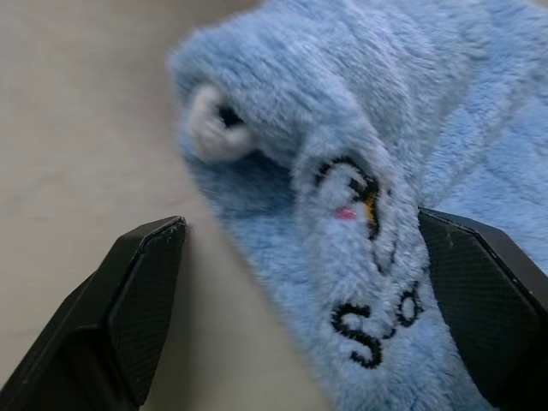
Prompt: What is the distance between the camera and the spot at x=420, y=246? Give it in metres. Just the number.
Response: 0.085

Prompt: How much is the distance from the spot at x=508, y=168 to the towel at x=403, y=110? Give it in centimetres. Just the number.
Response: 4.6

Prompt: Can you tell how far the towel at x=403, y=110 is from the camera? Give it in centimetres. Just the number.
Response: 8.3

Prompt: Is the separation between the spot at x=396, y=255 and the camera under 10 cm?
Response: Yes

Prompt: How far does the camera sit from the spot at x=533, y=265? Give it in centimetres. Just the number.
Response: 6.7

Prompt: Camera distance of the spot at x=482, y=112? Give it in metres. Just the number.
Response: 0.101

